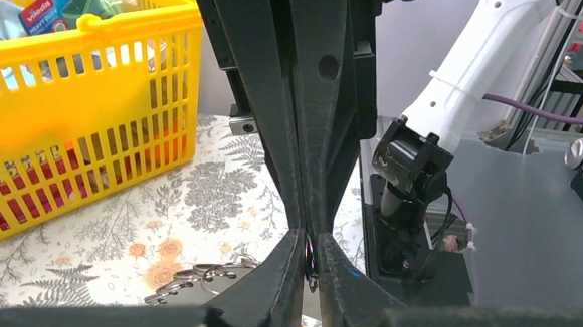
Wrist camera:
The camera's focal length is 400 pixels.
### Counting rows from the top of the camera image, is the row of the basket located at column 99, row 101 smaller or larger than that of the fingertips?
Smaller.

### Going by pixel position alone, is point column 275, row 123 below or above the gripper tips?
Above.

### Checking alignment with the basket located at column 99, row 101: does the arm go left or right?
Left.

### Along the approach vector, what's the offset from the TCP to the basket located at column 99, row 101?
~27.9 cm.

